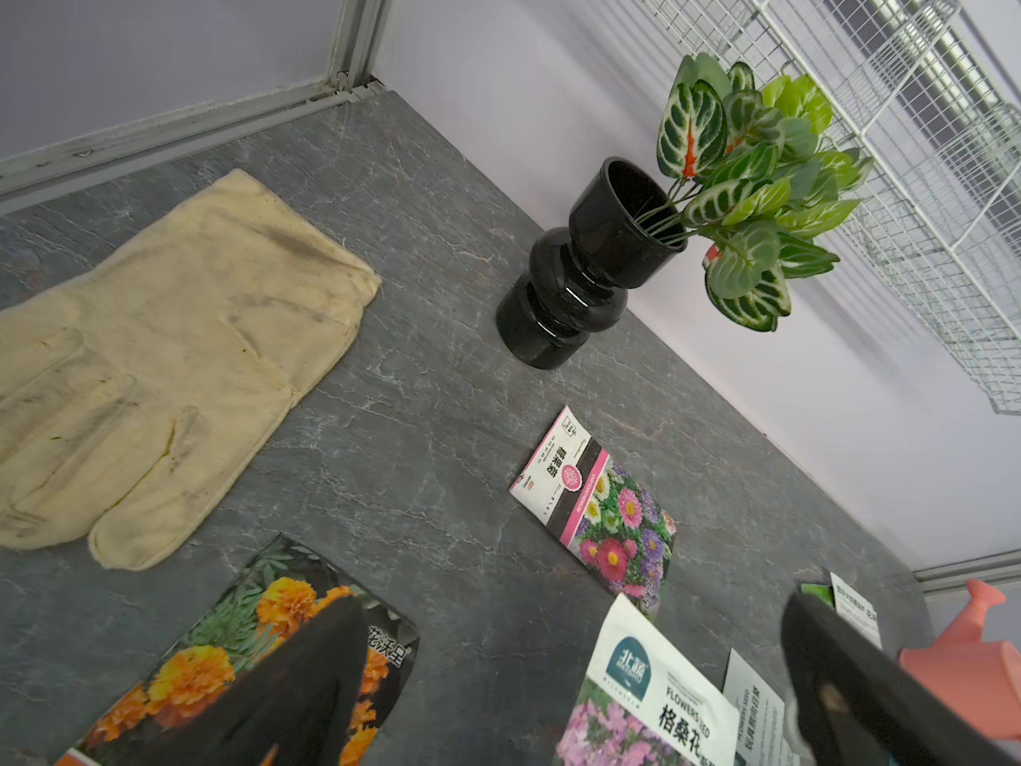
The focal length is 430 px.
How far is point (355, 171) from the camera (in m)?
0.42
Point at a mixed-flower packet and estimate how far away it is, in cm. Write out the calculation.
Position in the image: (608, 519)
Edge pixels: (537, 448), (665, 573)
Apparent span = √((665 − 537)² + (573 − 448)²) = 179 px
True span ≈ 17.0 cm
Distance = focal length × true span / apparent span = 430 × 17.0 / 179 = 40.8 cm
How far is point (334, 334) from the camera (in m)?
0.32
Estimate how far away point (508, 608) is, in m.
0.31
